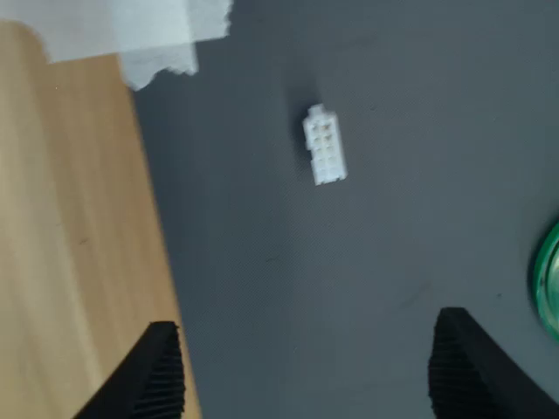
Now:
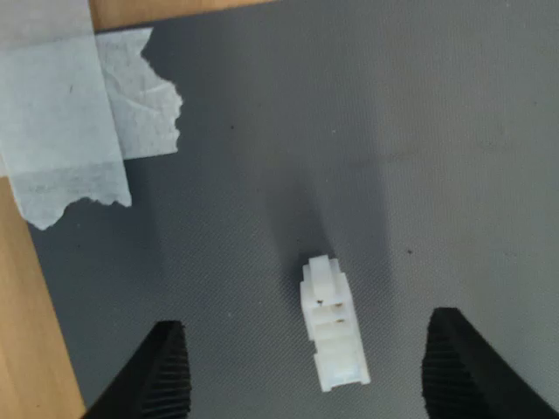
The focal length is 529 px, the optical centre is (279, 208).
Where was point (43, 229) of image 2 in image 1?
[137, 90]
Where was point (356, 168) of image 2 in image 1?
[340, 49]
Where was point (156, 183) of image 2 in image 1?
[212, 58]
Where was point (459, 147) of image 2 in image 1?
[405, 36]
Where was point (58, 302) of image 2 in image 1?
[145, 140]
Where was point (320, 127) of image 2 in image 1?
[318, 21]
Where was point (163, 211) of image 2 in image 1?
[216, 78]
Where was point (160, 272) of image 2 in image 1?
[212, 121]
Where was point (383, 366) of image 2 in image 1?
[356, 189]
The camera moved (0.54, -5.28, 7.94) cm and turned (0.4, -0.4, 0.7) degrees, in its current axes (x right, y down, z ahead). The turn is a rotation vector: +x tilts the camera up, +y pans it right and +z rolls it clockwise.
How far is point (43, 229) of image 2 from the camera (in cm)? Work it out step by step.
Match in image 1: (137, 90)
Lens distortion: small
Without the rotation = (137, 90) rotated by (-0.4, 0.4, -0.7) degrees = (140, 96)
Disparity in y = 96 - 229 = -133 px
Pixels from centre = 96 - 208 = -112 px
Depth = (focal length * move down - pixels from centre * move ahead) / disparity = (529 * (-5.28) - (-112) * 7.94) / (-133) = (-2793.12 - (-889.28)) / (-133) = -1903.84 / (-133) = 14.3 cm
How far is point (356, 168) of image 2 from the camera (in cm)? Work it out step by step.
Match in image 1: (340, 49)
Lens distortion: small
Without the rotation = (340, 49) rotated by (-0.4, 0.4, -0.7) degrees = (342, 52)
Disparity in y = 52 - 168 = -116 px
Pixels from centre = 52 - 208 = -156 px
Depth = (focal length * move down - pixels from centre * move ahead) / disparity = (529 * (-5.28) - (-156) * 7.94) / (-116) = (-2793.12 - (-1238.64)) / (-116) = -1554.48 / (-116) = 13.4 cm
